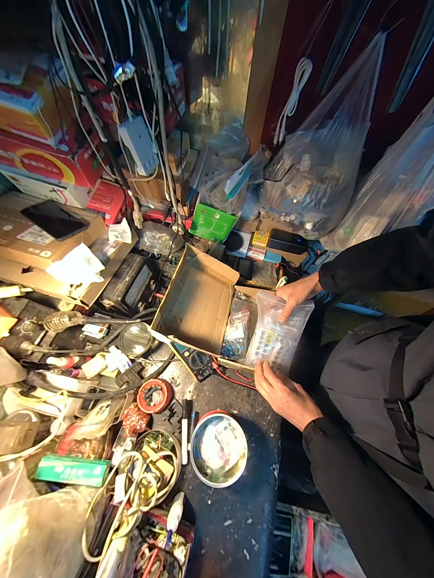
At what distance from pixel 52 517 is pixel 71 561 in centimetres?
11.8

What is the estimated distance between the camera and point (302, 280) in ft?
1.558

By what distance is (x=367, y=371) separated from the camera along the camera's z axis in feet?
1.159

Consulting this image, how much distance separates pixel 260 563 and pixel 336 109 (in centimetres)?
101.1

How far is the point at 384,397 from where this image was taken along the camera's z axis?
314 millimetres

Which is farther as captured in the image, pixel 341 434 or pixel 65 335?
pixel 65 335

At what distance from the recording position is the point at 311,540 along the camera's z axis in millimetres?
502

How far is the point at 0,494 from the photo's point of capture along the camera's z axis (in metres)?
0.348

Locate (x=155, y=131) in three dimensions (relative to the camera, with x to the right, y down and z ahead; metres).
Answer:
(-0.113, -0.289, 0.343)

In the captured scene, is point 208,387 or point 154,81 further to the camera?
point 208,387

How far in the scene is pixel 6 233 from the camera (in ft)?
1.473

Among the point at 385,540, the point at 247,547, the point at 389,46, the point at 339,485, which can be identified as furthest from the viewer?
the point at 247,547

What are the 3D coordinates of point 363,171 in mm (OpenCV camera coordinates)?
(420, -337, 534)

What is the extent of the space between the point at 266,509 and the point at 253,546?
0.068 m

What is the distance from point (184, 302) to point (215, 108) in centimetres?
106.1

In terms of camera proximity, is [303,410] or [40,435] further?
[40,435]

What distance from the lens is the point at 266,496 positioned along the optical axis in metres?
0.451

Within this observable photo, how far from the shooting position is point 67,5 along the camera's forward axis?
0.754 ft

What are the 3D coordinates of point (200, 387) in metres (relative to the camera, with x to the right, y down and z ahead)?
(-0.050, 0.294, 0.556)

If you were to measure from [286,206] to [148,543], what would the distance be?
32.06 inches

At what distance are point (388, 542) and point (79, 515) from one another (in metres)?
0.492

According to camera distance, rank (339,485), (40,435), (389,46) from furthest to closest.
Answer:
(40,435), (389,46), (339,485)

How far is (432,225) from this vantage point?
359mm
